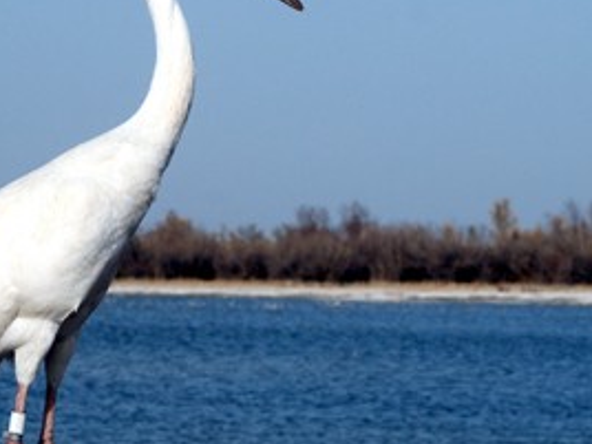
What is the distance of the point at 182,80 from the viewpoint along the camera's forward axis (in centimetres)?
1695

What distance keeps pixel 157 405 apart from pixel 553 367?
1984cm

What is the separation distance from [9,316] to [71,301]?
0.30 meters

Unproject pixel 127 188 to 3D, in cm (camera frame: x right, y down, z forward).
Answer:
(-67, -13, 1660)

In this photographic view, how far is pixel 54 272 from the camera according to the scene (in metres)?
16.5

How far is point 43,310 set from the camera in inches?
659

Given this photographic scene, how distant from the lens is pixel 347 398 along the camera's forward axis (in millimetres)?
64270

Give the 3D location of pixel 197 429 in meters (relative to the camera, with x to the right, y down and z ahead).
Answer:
(-1.25, 2.64, 53.24)

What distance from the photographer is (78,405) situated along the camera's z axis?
59.4 metres

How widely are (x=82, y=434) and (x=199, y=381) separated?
1745 cm

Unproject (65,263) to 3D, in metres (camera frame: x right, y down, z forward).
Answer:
(-0.91, 0.17, 16.46)

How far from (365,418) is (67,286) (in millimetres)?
41908

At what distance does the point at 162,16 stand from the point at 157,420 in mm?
38577

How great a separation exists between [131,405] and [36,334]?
43.7 meters

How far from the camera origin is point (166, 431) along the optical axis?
52627 mm

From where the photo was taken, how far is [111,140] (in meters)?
16.8

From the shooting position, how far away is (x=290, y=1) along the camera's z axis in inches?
703

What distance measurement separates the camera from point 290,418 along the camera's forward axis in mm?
57878
